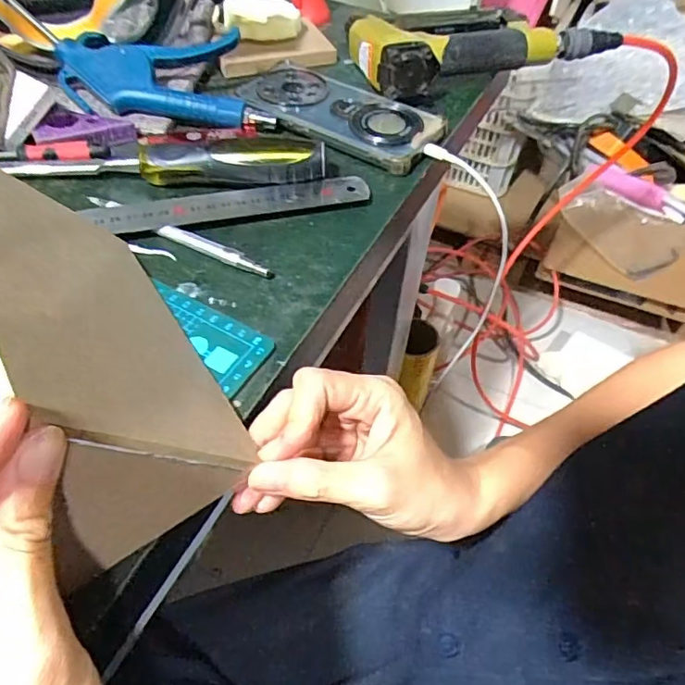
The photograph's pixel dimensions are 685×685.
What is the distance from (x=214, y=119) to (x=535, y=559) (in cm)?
37.8

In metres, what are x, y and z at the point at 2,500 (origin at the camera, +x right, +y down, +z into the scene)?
(-0.090, 0.042, 0.148)

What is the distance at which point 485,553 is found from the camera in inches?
12.78

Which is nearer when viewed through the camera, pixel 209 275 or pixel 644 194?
pixel 209 275

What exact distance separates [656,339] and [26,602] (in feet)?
4.558

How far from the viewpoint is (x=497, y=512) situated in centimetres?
30.5

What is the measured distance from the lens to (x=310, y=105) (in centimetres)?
44.8

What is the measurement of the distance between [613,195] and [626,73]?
0.865ft

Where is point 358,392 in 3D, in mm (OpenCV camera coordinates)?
(8, 25, 276)

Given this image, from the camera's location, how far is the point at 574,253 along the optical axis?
1.087m

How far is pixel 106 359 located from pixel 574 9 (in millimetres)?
1445

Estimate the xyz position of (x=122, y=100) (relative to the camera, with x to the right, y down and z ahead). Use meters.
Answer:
(-0.169, -0.186, 0.429)

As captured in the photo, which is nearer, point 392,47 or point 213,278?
point 213,278

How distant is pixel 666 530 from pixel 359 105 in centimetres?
36.4

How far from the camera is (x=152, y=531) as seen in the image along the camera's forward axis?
23.2cm

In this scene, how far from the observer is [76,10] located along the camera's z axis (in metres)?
0.468

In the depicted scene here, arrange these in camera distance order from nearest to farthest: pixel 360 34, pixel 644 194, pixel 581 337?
pixel 360 34 → pixel 644 194 → pixel 581 337

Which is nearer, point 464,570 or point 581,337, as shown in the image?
point 464,570

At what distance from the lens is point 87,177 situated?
15.52 inches

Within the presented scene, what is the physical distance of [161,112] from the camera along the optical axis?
43.4 centimetres

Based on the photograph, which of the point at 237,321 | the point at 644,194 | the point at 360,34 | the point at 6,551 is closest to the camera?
the point at 6,551

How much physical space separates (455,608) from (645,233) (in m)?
0.920

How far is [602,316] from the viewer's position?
1.327 meters
